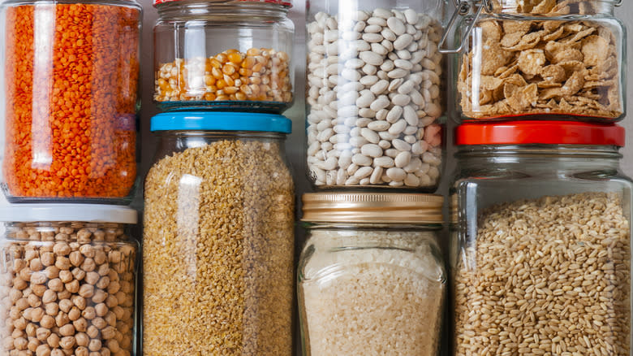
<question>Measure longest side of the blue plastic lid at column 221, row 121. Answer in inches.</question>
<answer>~3 inches</answer>
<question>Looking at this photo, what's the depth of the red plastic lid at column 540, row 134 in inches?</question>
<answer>~25 inches</answer>
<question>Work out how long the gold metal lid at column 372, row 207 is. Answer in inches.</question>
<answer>~3 inches</answer>
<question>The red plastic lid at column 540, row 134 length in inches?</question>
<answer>~4 inches</answer>
